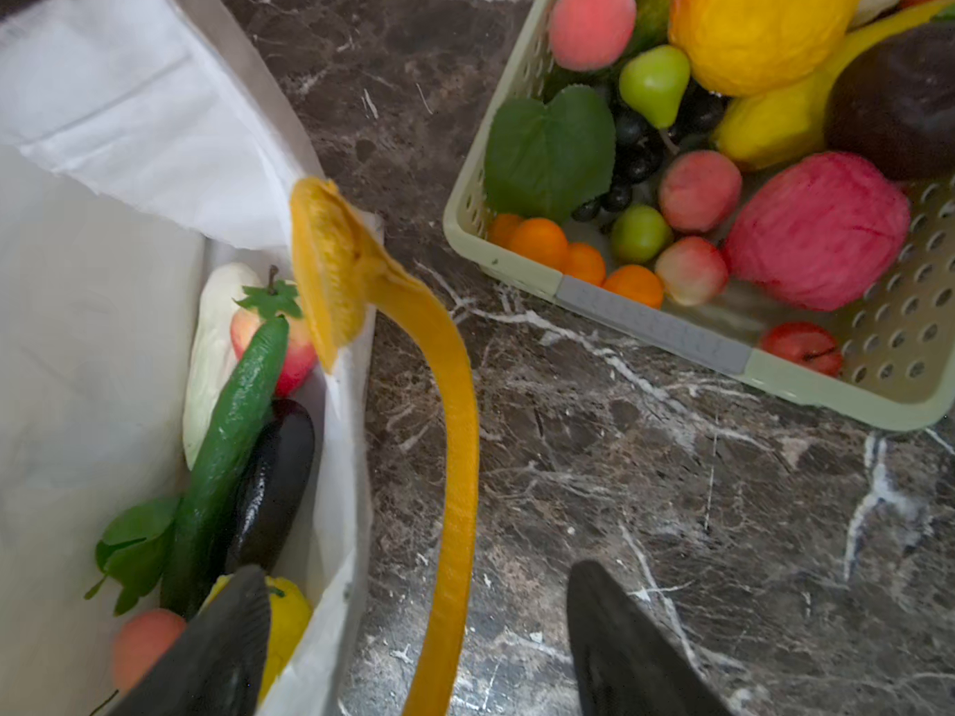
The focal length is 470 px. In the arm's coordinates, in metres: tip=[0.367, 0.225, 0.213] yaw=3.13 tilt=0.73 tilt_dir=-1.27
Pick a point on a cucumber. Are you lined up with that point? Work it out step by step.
Cucumber: at (229, 437)
Where the gripper would land, going straight down: (503, 487)
Gap right in the image ≈ -0.139 m
Gap up in the image ≈ 0.028 m
Image right, in the arm's axes = (cos(yaw), sin(yaw)) = (cos(3.13), sin(3.13)) = (-1.000, 0.012)
Image up, in the arm's axes = (-sin(yaw), cos(yaw)) = (-0.012, -1.000)
Move = gap right · image right + gap up · image up = -0.139 · (-1.000, 0.012) + 0.028 · (-0.012, -1.000) = (0.139, -0.030) m
Target = tip + move = (0.367, 0.225) + (0.139, -0.030) = (0.506, 0.195) m
Length of the move = √(0.139² + (-0.030)²) = 0.142 m
Lined up (within 0.02 m)? 0.142 ≥ 0.02, so no
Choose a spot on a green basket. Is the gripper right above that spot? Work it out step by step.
Green basket: at (820, 384)
Where the gripper would land, going straight down: (503, 487)
Gap right in the image ≈ 0.132 m
Gap up in the image ≈ 0.047 m
Image right, in the arm's axes = (cos(yaw), sin(yaw)) = (cos(3.13), sin(3.13)) = (-1.000, 0.012)
Image up, in the arm's axes = (-sin(yaw), cos(yaw)) = (-0.012, -1.000)
Move = gap right · image right + gap up · image up = 0.132 · (-1.000, 0.012) + 0.047 · (-0.012, -1.000) = (-0.133, -0.045) m
Target = tip + move = (0.367, 0.225) + (-0.133, -0.045) = (0.234, 0.180) m
Length of the move = √((-0.133)² + (-0.045)²) = 0.140 m
Lined up (within 0.02 m)? 0.140 ≥ 0.02, so no
